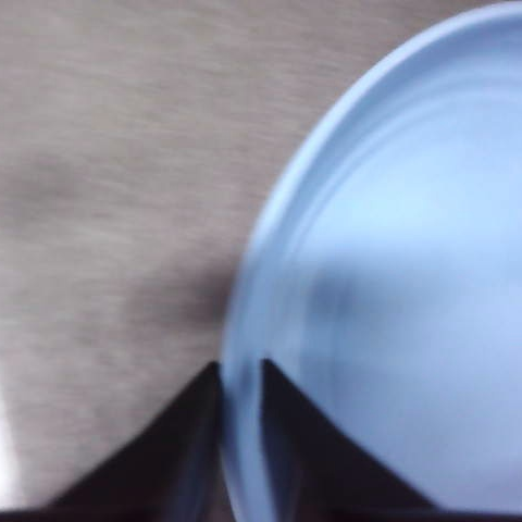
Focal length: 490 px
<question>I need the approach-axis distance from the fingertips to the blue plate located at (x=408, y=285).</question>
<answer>3.3cm</answer>
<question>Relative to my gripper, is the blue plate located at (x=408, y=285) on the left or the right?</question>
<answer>right</answer>
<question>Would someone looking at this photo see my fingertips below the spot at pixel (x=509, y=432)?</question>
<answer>no</answer>
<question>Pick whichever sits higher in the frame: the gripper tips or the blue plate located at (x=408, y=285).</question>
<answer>the blue plate located at (x=408, y=285)</answer>
